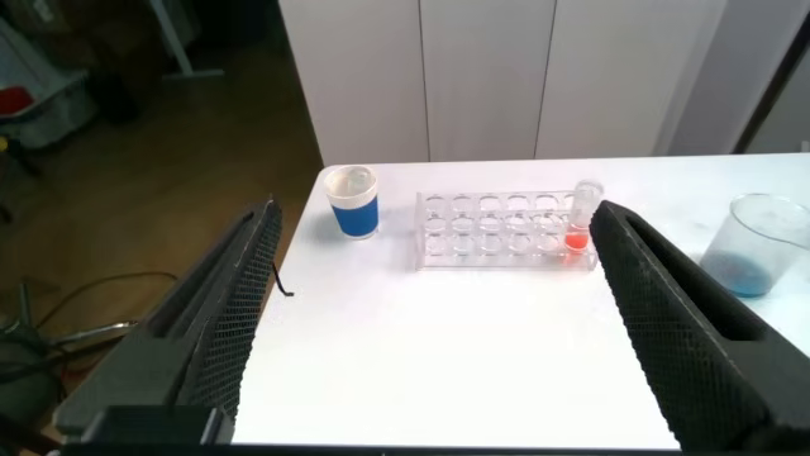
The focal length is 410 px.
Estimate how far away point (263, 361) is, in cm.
49.5
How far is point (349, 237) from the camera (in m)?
0.63
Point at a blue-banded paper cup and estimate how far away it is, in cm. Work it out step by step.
Location: (349, 183)
Edge pixels: (349, 166), (353, 238)
Size in the image = sqrt((353 - 349)^2 + (238 - 166)^2) = 72 px
Actual size ≈ 10.7 cm
Distance = focal length * actual size / size in the image = 410 * 10.7 / 72 = 60.9 cm
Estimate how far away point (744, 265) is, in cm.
45.6
